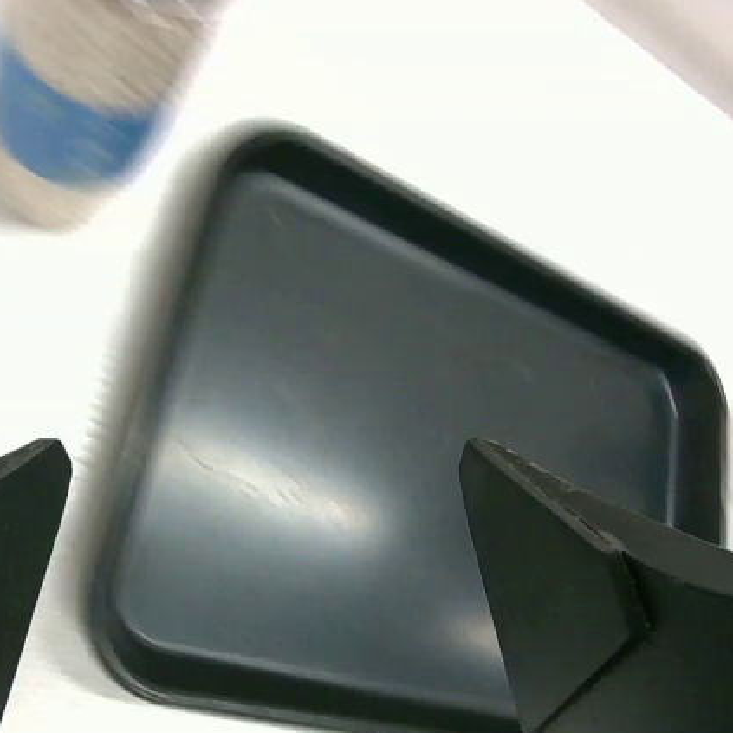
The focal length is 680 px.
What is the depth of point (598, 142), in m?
0.438
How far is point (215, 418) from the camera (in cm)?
28.4
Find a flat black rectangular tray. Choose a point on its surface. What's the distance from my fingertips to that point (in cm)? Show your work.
Where the fingertips would meet: pixel (261, 456), depth ≈ 14.9 cm
Flat black rectangular tray: pixel (401, 441), depth ≈ 32.4 cm
Ahead = object depth - fingertip depth = 32.4 - 14.9 = 17.5 cm
Right of the fingertips ≈ 6.1 cm
Down from the fingertips ≈ 1.2 cm
Total distance = √(ahead² + right² + down²) = √(17.5² + 6.1² + 1.2²) = 18.6 cm
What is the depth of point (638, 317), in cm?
38.4
